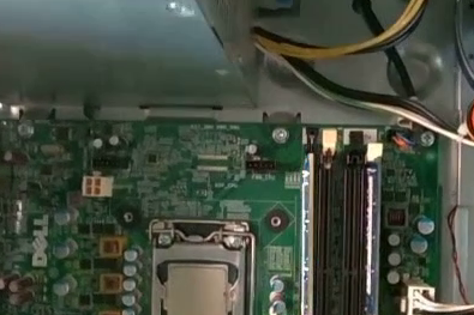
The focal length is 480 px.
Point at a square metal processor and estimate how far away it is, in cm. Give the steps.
Location: (198, 296)
Opposite edges: (165, 297), (228, 297)
Span in the image = 228 - 165 = 63 px
Real span ≈ 3.2 cm
Distance from the camera = focal length * real span / span in the image = 480 * 3.2 / 63 = 24.4 cm
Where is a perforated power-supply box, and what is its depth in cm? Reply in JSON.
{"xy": [54, 23], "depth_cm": 12.4}
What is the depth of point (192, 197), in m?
0.24
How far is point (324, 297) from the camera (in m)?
0.23
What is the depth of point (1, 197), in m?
0.25
